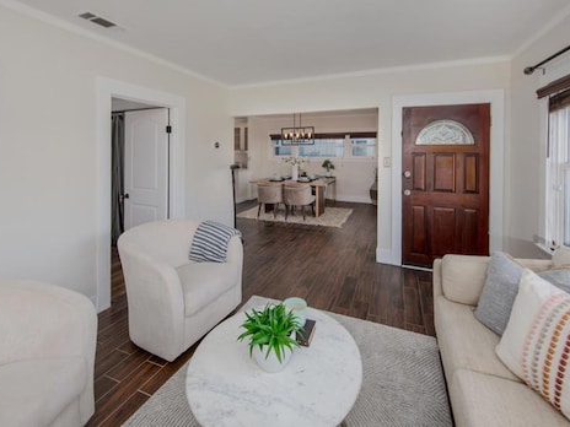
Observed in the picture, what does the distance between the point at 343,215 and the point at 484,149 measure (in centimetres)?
408

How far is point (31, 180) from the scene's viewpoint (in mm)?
2490

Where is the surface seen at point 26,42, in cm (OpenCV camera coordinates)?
(-190, -126, 242)

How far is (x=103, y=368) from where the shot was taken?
6.91 ft

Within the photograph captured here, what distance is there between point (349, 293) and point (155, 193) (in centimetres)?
260

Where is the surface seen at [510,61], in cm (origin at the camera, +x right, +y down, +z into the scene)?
(247, -166, 339)

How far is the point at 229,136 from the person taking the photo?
5.00 metres

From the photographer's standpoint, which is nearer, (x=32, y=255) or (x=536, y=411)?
(x=536, y=411)

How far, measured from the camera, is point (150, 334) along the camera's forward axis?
219 centimetres

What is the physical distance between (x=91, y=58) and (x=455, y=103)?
12.3 ft

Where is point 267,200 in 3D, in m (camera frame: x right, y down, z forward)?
(-0.37, -0.28, 6.94)

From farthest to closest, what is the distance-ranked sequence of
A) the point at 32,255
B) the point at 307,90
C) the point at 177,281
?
the point at 307,90, the point at 32,255, the point at 177,281

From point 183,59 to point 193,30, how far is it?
86 centimetres

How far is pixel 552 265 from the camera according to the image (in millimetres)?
1772

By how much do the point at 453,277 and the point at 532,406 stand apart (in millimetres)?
916

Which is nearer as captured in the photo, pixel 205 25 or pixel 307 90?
pixel 205 25

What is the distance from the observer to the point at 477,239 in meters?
3.69

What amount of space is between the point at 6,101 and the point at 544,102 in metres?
4.28

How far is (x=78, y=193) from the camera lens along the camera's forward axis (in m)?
2.81

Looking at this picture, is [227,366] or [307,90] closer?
[227,366]

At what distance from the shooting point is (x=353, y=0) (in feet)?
7.46

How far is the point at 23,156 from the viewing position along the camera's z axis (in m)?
2.43

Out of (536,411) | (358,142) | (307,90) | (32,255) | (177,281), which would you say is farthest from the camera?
(358,142)
